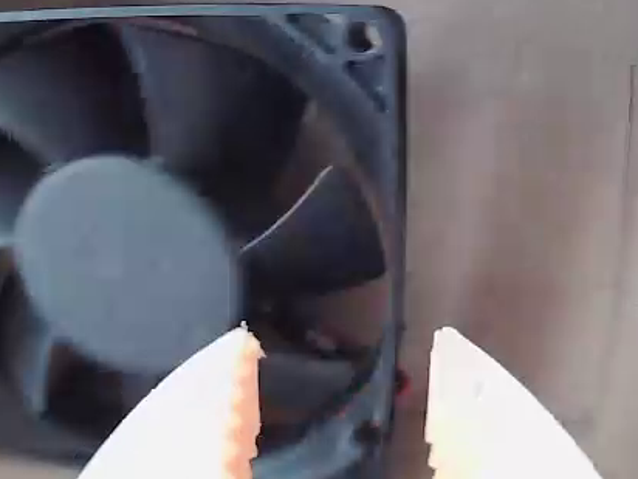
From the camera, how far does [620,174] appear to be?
17.4cm

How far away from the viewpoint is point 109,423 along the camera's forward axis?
0.167 m

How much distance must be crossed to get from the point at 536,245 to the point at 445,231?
2.0 centimetres

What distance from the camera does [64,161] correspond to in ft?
0.491

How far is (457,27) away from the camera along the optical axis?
172 mm

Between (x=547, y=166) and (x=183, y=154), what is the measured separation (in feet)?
0.255

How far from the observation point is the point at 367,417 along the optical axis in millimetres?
165

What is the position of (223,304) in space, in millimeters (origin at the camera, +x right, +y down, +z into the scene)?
(-17, 12, 155)

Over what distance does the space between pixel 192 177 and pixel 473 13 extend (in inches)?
2.72

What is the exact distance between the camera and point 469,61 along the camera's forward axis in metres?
0.174

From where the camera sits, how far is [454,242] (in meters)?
0.184

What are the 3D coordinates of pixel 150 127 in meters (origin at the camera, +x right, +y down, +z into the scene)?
(-0.029, -0.019, 0.147)

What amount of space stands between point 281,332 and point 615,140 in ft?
0.265

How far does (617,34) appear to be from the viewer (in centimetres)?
16.6

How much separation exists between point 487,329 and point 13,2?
137 millimetres

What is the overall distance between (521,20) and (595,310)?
0.217 feet

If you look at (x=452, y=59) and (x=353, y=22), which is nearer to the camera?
(x=353, y=22)

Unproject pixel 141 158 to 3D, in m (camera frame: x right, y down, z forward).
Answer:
(-0.031, -0.014, 0.147)

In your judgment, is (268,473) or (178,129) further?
(268,473)

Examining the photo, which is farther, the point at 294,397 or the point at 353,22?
the point at 294,397

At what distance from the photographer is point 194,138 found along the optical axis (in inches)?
5.80
